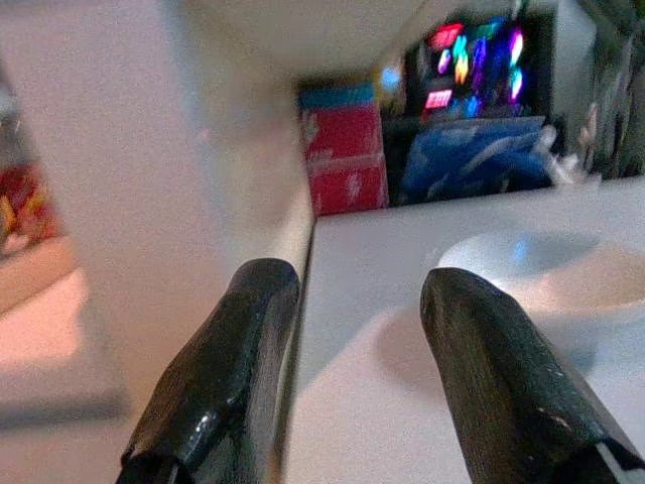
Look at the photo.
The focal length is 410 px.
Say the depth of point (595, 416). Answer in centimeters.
roughly 5.8 centimetres

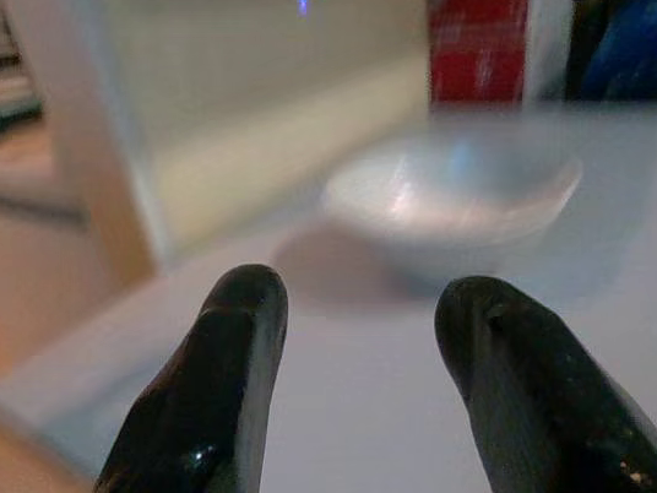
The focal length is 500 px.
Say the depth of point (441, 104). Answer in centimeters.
roughly 85.4 centimetres

